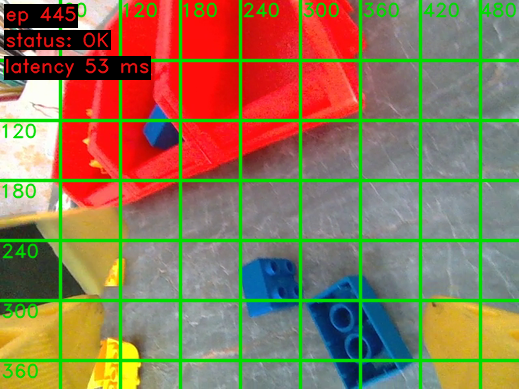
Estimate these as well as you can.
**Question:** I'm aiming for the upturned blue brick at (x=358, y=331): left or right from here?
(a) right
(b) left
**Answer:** a

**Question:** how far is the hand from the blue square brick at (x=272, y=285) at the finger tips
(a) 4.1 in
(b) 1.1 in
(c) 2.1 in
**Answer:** a

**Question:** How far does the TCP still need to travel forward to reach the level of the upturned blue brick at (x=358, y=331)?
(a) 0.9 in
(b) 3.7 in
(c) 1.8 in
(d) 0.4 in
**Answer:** c

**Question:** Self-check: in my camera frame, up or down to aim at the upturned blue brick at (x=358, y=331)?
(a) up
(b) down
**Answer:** b

